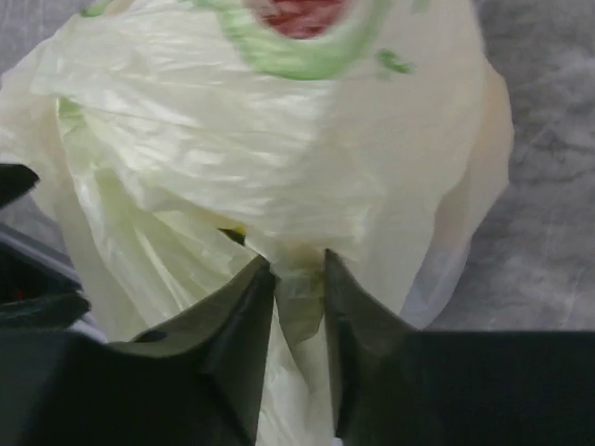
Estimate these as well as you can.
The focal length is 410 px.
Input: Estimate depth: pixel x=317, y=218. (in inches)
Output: 5.4
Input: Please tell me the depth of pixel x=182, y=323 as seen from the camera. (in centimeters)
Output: 8.5
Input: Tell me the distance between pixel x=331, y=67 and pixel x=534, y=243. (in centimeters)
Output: 17.6
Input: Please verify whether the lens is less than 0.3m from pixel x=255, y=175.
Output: yes
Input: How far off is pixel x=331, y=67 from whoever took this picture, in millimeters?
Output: 130
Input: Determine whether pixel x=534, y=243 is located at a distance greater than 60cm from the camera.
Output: no
